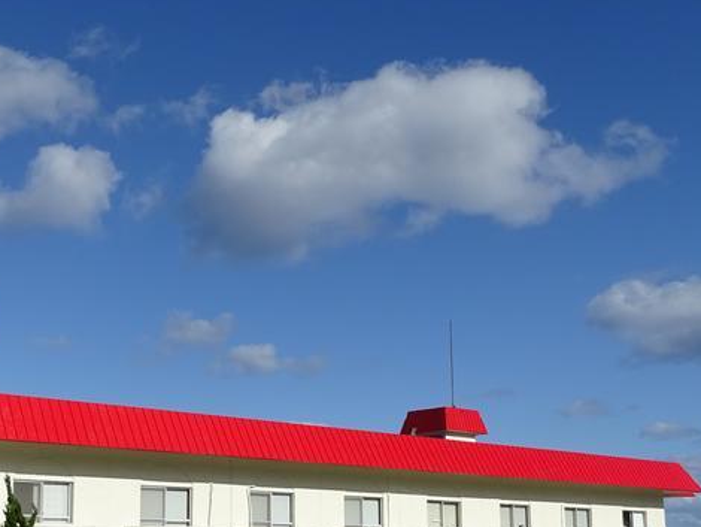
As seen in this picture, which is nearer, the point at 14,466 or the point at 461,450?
the point at 14,466

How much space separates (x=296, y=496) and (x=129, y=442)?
5.96 metres

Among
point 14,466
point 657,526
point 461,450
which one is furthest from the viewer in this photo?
point 657,526

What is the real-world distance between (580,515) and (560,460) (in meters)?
2.46

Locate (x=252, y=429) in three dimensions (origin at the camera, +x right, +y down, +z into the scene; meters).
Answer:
(-2.69, 4.58, 27.93)

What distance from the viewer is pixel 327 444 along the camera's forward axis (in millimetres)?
29210

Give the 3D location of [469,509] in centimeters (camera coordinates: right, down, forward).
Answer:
(379, 794, 3297)

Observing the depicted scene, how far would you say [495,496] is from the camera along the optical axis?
3380 centimetres

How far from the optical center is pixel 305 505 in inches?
1140

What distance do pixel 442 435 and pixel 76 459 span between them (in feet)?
59.0

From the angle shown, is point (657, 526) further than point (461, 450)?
Yes

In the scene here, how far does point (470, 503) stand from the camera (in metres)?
33.1

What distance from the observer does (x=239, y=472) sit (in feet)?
90.5

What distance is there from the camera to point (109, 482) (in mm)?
25119

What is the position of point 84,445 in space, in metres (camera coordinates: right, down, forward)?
(-6.45, 4.41, 24.14)

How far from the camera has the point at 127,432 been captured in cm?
2513

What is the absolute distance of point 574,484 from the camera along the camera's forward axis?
35.9 m

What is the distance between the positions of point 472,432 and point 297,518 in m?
12.6

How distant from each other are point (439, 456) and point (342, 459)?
4.09 metres

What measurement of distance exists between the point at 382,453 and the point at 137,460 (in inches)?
312

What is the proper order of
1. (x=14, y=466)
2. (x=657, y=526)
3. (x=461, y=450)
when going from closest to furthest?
1. (x=14, y=466)
2. (x=461, y=450)
3. (x=657, y=526)

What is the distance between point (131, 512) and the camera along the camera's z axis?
83.1ft
